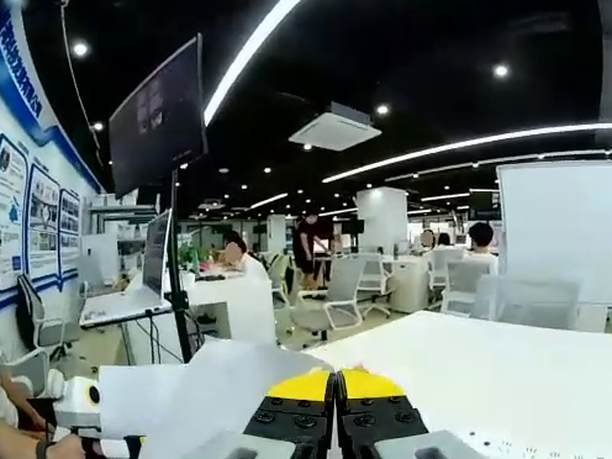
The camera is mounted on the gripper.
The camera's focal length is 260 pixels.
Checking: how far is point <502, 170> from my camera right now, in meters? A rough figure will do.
0.87 m
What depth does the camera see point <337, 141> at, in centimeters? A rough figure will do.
359 cm
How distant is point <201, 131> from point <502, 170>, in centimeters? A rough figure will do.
113 cm
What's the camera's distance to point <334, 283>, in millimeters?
2405 mm
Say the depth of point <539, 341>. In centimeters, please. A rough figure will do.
46 cm
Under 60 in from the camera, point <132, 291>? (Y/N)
Y
